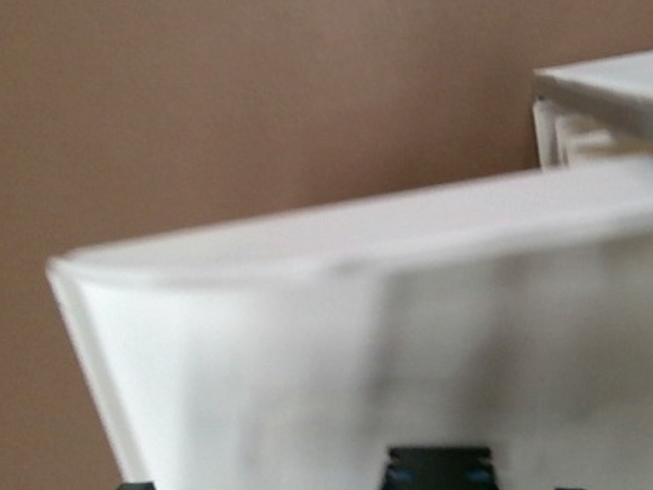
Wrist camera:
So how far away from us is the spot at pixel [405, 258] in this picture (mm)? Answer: 154
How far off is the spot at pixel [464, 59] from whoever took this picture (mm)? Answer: 370
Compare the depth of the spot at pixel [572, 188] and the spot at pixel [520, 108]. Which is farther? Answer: spot at pixel [520, 108]
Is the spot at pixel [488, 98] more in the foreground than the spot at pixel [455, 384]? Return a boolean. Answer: false
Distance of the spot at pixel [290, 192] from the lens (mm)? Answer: 404
